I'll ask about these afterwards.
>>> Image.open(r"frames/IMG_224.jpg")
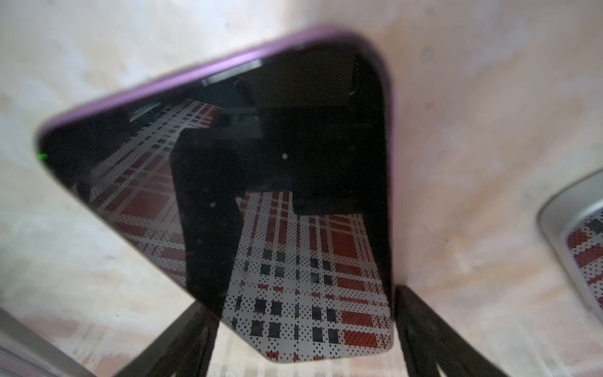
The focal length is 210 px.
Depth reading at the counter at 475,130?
53 millimetres
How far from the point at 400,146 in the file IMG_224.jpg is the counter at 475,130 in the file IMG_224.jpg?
18 millimetres
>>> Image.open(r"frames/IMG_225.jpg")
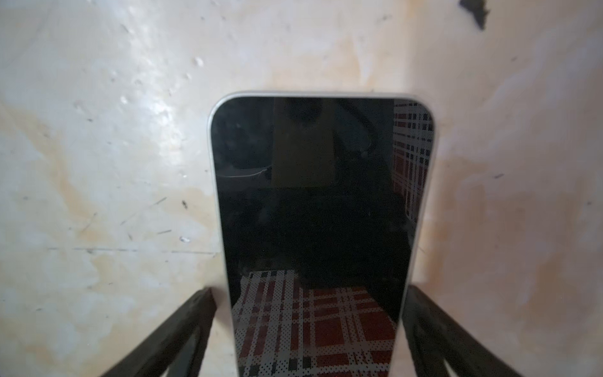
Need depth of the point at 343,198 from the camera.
81 millimetres
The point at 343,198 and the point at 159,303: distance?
96 millimetres
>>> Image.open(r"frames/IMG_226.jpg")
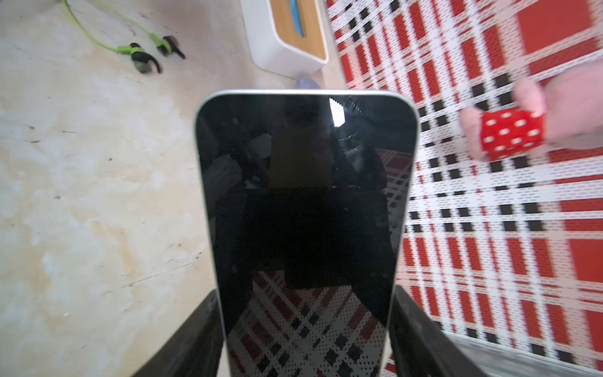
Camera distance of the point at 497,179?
409 millimetres
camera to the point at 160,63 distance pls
245 millimetres
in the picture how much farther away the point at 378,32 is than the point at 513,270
90 millimetres
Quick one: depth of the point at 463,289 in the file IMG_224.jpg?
105 millimetres
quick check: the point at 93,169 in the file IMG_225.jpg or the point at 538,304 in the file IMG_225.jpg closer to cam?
the point at 93,169 in the file IMG_225.jpg
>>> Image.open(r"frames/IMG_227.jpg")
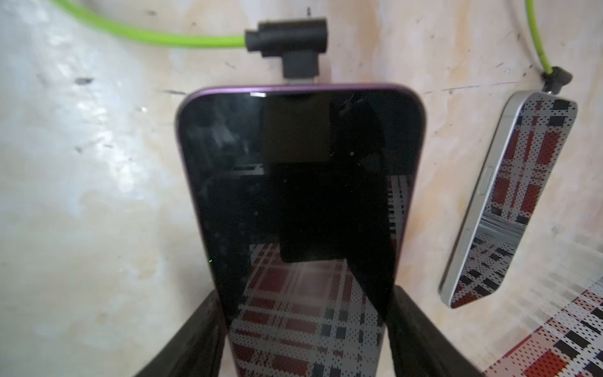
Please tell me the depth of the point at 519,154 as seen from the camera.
134 millimetres
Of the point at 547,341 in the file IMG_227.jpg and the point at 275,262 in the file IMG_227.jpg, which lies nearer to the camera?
the point at 275,262 in the file IMG_227.jpg
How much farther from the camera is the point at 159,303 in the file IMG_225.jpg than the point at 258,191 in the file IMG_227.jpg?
33 millimetres
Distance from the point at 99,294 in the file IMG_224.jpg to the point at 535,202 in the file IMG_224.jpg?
184 millimetres
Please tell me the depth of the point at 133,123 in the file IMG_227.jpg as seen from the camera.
67 millimetres
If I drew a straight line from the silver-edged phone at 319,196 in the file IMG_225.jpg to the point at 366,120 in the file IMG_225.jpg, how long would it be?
30 millimetres
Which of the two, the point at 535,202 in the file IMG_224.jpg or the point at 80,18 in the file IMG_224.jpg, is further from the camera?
the point at 535,202 in the file IMG_224.jpg
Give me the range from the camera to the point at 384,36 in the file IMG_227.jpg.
86 millimetres
